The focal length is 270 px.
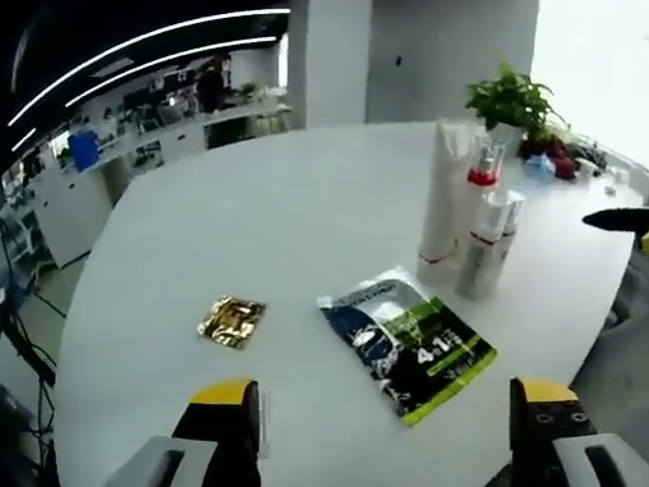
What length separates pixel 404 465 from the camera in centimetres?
14.2

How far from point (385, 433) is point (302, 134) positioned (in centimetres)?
105.1

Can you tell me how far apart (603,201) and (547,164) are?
0.30 m

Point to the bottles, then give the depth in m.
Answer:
[481, 228], 0.226 m

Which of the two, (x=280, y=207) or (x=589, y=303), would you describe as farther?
(x=280, y=207)

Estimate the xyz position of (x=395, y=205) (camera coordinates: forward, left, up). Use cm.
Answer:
(47.0, -12.5, 7.0)

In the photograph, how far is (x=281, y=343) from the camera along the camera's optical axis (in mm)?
249

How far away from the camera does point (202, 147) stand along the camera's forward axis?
202.1 cm

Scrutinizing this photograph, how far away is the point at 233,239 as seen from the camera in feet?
1.35

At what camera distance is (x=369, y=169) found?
0.64 metres

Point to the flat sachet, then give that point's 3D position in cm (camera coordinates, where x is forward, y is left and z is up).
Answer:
(409, 348), at (22.7, -7.6, -9.6)

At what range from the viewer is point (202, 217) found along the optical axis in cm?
48.3

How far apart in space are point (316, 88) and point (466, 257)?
2.71 metres

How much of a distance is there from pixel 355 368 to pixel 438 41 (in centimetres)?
317.1

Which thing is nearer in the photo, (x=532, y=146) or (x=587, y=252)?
(x=587, y=252)

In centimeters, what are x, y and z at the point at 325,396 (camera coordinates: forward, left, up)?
(20.0, 0.4, -12.6)

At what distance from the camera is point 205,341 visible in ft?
0.83

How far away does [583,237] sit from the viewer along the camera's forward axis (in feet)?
1.21

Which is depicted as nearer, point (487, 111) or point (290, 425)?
point (290, 425)
